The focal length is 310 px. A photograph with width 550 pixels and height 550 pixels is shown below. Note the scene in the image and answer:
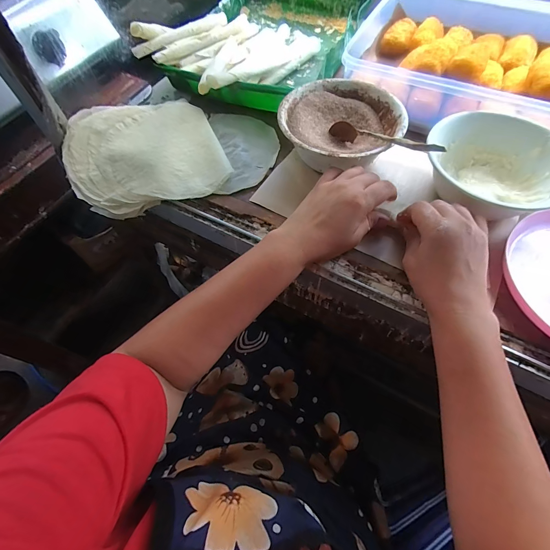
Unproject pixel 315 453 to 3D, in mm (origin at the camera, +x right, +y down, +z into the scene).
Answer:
(57, 251, 434)

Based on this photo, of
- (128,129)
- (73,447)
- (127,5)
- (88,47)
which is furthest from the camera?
(127,5)

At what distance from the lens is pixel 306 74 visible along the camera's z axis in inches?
20.90

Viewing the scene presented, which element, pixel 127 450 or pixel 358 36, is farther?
pixel 358 36

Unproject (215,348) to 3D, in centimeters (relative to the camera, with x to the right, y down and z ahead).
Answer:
(-6.0, 7.5, 31.4)

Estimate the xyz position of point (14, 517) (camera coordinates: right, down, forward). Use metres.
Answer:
(-0.133, 0.124, 0.157)

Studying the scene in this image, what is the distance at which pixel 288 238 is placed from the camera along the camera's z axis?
0.312m

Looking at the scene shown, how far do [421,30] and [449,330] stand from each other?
531 millimetres

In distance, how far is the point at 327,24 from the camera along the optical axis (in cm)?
61.3

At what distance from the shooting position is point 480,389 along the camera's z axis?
0.850 ft

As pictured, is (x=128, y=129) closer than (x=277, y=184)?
No

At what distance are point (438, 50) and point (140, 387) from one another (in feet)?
1.897

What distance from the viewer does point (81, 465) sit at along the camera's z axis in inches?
7.67

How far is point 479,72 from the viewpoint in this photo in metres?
0.424

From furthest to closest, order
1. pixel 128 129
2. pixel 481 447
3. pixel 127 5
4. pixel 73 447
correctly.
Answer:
pixel 127 5 → pixel 128 129 → pixel 481 447 → pixel 73 447

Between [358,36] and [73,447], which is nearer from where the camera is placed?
[73,447]

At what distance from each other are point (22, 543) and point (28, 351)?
2.820 ft

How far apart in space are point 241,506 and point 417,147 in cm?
36.7

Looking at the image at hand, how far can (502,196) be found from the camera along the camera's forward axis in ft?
1.234

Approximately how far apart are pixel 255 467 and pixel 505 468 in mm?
235

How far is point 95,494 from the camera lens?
0.194 m

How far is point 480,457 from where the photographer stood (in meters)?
0.248

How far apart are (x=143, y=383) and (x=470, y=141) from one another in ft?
1.545
